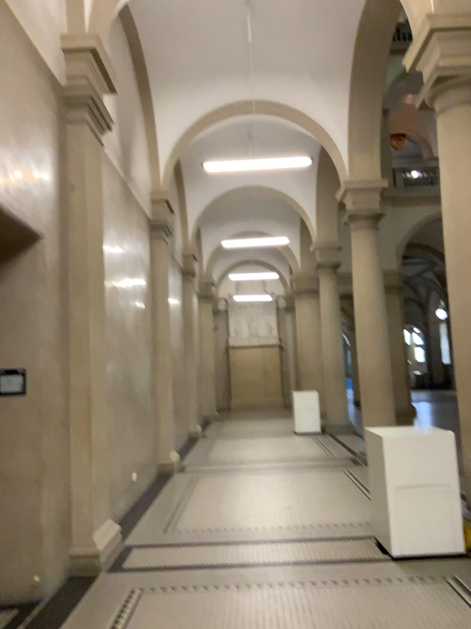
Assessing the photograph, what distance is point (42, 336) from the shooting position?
4.09 meters

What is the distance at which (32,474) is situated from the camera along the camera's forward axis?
12.9 ft

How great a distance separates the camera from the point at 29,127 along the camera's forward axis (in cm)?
396

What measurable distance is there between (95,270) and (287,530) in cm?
296

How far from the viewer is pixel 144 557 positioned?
14.4 ft

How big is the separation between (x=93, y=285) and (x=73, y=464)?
5.20ft

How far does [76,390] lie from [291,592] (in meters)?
2.35

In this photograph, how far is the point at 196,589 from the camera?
381 cm

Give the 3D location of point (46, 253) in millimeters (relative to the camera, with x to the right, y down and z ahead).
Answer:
(-1510, -473, 4180)

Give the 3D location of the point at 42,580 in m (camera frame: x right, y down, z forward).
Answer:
(-1.44, 1.97, 3.88)

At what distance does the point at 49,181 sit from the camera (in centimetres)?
430

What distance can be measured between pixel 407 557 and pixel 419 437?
37.6 inches

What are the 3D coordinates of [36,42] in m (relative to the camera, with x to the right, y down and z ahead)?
(-1.56, -2.11, 4.10)

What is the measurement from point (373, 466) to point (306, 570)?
40.2 inches

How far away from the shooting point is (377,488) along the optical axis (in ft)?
14.6

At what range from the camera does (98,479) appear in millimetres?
4734

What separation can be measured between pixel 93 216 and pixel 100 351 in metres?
1.27

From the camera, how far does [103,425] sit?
4.87m
